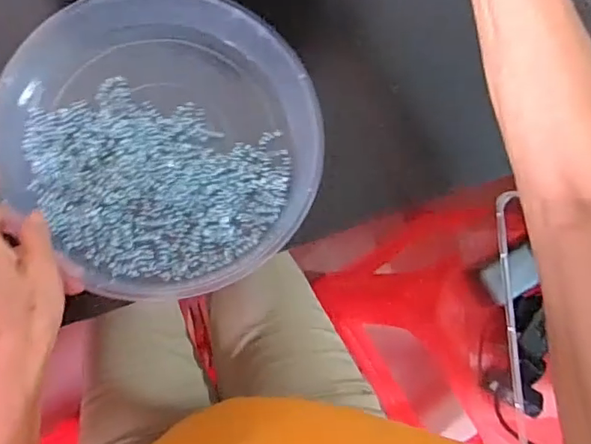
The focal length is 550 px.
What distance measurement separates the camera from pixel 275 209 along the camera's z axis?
0.42 metres

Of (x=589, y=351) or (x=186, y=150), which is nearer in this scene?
(x=589, y=351)

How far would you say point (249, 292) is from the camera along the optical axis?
0.62 m

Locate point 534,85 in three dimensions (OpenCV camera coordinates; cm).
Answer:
(14.5, -8.3, 34.6)

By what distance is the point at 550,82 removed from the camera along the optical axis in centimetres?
34.2

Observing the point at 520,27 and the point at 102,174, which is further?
the point at 102,174

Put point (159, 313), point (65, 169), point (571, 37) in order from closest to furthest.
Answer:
1. point (571, 37)
2. point (65, 169)
3. point (159, 313)

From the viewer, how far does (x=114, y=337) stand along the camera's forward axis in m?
0.58

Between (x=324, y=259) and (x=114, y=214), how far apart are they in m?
0.86

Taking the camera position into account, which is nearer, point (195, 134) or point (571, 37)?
point (571, 37)

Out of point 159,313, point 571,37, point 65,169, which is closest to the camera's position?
point 571,37

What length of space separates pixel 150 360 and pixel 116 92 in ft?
0.98

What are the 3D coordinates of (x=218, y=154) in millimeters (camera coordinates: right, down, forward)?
(-62, -53, 425)

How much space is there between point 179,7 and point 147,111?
0.09 meters

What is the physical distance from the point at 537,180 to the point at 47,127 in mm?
348

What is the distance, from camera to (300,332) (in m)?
0.62

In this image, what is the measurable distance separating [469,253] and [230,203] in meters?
0.44

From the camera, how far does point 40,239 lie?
0.35m

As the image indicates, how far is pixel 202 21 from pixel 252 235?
178mm

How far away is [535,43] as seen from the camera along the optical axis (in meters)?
0.34

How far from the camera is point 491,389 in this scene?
70.5cm

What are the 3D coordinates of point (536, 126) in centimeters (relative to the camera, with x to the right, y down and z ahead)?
(14.7, -5.9, 34.9)

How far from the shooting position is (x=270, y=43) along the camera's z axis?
16.58 inches
